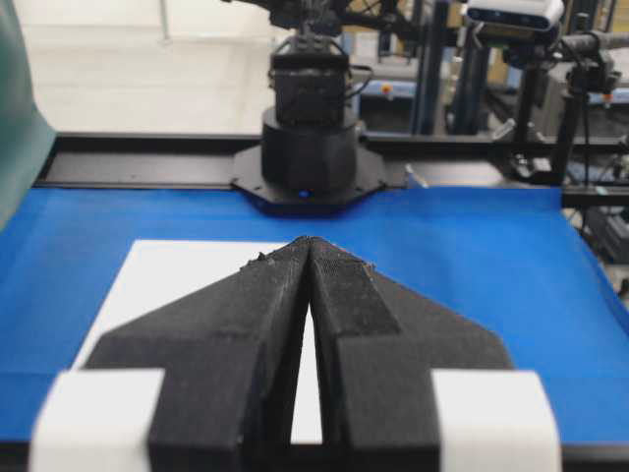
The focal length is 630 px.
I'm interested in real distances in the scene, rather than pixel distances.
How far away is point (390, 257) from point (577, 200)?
275 millimetres

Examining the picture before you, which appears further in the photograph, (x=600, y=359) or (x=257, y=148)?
(x=257, y=148)

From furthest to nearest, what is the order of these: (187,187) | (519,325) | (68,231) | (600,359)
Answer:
(187,187) > (68,231) > (519,325) > (600,359)

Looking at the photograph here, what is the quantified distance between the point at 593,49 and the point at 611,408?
2.488 ft

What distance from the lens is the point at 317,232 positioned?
2.329 feet

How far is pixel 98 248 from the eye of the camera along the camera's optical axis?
67.4 centimetres

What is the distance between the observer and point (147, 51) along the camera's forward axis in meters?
3.711

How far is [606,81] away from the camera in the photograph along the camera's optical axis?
2.473 ft

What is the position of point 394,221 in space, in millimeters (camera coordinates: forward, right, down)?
(735, 106, -13)

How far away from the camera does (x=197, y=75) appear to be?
3.378 m

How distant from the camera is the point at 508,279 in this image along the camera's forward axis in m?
0.124

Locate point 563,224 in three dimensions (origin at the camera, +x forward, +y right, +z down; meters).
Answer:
(0.733, 0.304, -0.009)

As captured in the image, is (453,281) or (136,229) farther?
(136,229)

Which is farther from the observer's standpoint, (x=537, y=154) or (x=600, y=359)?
(x=537, y=154)

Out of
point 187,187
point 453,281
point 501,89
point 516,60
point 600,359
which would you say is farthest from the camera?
point 501,89

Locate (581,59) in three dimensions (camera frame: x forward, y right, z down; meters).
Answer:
(0.728, 0.324, -0.202)

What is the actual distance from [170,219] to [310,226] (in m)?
0.163

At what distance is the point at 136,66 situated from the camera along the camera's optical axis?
3.469m

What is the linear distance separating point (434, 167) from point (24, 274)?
1.763 feet

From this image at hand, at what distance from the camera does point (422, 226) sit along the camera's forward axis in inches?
28.60

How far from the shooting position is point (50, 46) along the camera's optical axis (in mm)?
3765

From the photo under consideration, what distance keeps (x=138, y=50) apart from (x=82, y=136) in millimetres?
3038

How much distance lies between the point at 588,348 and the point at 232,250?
590mm
